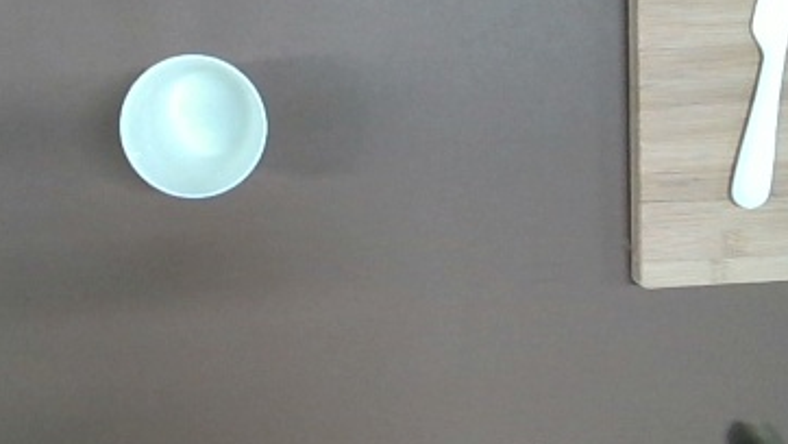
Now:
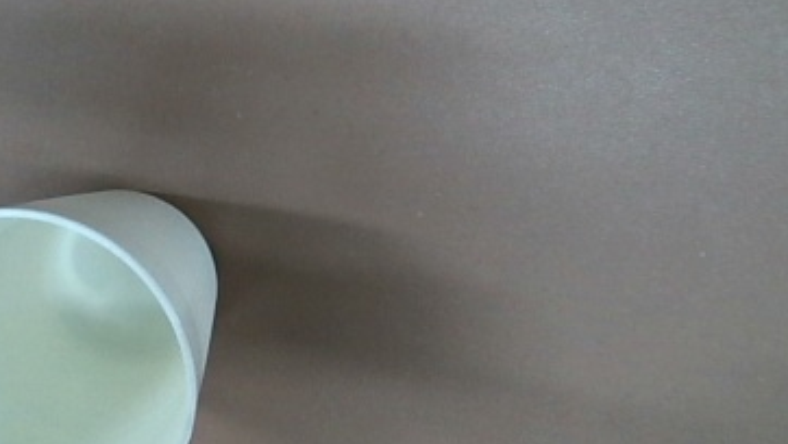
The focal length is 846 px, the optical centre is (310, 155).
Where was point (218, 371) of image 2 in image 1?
[266, 148]
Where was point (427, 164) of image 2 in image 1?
[336, 20]
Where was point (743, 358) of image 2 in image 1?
[503, 68]
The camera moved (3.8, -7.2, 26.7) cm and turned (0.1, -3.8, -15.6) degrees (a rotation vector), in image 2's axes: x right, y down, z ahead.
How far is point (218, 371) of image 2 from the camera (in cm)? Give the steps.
Same point in image 1: (266, 148)
Lens distortion: small
With the camera's turn undone = (266, 148) rotated by (-0.1, 3.8, 15.6) degrees = (325, 145)
Parallax in y = 145 - 371 = -226 px
Pixels from centre = 145 - 155 = -10 px
Depth = (focal length * move down - pixels from centre * move ahead) / parallax = (846 * (-7.2) - (-10) * 26.7) / (-226) = (-6091.2 - (-267)) / (-226) = -5824.2 / (-226) = 25.8 cm
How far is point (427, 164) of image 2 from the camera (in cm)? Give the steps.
Same point in image 1: (336, 20)
Lens distortion: small
With the camera's turn undone = (336, 20) rotated by (-0.1, 3.8, 15.6) degrees = (427, 40)
Parallax in y = 40 - 164 = -124 px
Pixels from centre = 40 - 155 = -115 px
Depth = (focal length * move down - pixels from centre * move ahead) / parallax = (846 * (-7.2) - (-115) * 26.7) / (-124) = (-6091.2 - (-3070.5)) / (-124) = -3020.7 / (-124) = 24.4 cm
